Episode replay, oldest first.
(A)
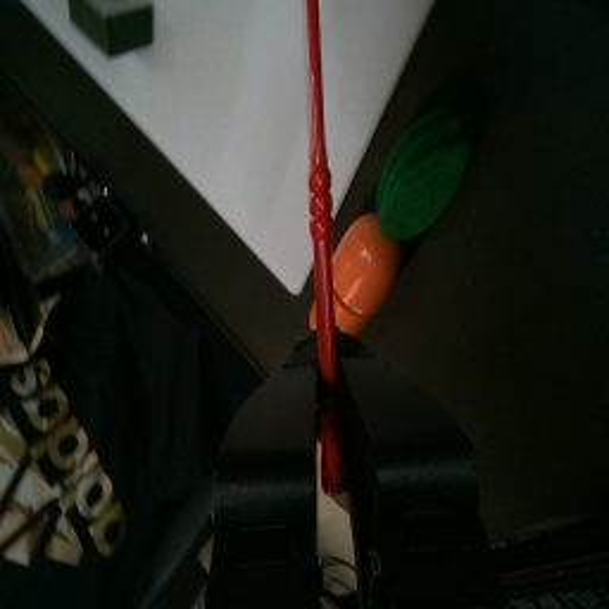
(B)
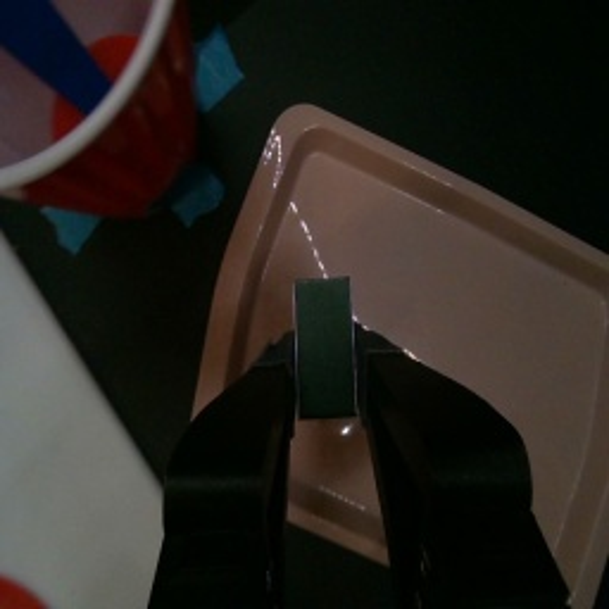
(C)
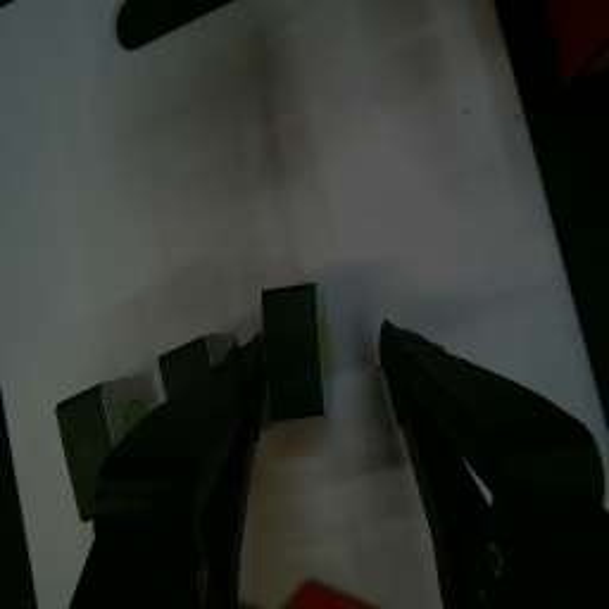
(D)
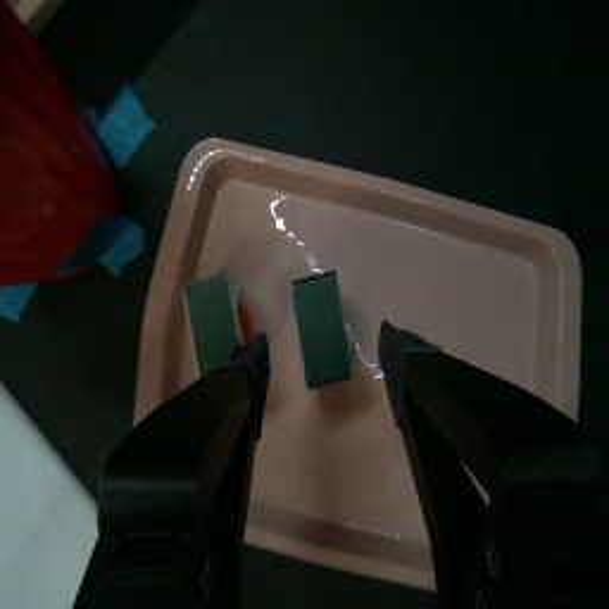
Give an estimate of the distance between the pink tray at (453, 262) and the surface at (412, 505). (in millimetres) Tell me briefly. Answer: Close to 113 millimeters.
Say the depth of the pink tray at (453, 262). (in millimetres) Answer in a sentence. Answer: The camera is 232 millimeters from the pink tray at (453, 262).
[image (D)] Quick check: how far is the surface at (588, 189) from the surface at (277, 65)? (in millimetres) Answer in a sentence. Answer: I get 214 millimeters.
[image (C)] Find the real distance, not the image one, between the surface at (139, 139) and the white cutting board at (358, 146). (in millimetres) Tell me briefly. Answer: ~107 millimeters
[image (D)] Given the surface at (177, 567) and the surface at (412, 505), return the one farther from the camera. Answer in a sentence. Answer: I think the surface at (412, 505).
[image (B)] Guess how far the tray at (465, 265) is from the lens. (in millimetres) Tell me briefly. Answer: Around 192 millimeters.
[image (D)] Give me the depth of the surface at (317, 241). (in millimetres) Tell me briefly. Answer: Roughly 228 millimeters.
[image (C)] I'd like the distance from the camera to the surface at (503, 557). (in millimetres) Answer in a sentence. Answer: It's about 73 millimeters away.
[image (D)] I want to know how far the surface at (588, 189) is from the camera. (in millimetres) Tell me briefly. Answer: Close to 243 millimeters.
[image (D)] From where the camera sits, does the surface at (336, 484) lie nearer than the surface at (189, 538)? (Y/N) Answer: N
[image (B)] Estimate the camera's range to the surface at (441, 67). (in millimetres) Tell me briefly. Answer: 195 millimeters from the camera.
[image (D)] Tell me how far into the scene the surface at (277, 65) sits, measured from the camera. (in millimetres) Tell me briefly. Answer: 238 millimeters.
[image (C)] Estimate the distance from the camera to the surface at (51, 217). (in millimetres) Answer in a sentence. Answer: The depth is 186 millimeters.
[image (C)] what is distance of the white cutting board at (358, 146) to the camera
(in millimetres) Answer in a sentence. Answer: Its depth is about 169 millimeters.
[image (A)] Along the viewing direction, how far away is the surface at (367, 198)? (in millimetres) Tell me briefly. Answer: 221 millimeters.
